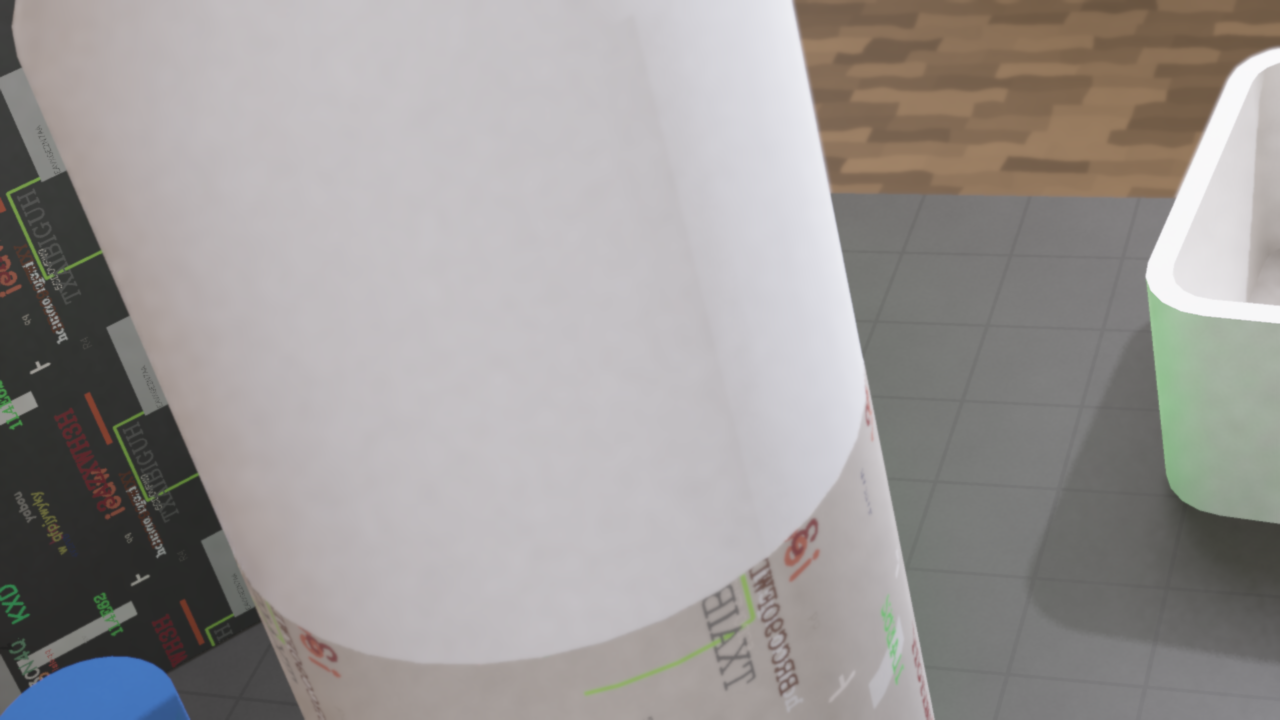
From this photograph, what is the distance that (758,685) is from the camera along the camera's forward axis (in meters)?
0.299

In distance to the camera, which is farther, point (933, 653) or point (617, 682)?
point (933, 653)

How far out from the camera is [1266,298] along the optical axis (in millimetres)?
546

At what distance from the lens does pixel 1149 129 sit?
1791mm

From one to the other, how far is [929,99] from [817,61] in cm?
12.2

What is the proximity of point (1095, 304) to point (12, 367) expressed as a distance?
249mm

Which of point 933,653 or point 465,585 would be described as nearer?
point 465,585

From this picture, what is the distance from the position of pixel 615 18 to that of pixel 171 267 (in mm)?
57

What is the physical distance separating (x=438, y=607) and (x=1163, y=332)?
238 mm

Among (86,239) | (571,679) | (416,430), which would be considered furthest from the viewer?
(86,239)

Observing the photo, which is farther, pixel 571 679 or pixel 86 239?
pixel 86 239

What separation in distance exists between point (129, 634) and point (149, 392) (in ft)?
0.197

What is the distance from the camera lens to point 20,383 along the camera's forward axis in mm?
478

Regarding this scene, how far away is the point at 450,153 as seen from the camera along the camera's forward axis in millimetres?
242

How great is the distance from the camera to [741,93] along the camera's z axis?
26.2 centimetres

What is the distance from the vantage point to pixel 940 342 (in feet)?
1.849

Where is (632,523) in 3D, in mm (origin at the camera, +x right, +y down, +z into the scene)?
(-1, 19, 276)

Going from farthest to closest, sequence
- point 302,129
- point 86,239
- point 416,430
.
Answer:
point 86,239 → point 416,430 → point 302,129

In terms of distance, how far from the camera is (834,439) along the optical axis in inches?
11.69

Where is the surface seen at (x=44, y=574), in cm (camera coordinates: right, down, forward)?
(-12.6, 4.5, 50.2)

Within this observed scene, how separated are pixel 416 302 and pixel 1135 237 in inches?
14.09

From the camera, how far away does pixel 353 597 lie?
11.23 inches

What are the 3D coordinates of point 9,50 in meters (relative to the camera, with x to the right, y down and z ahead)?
(-0.118, -0.058, 0.444)
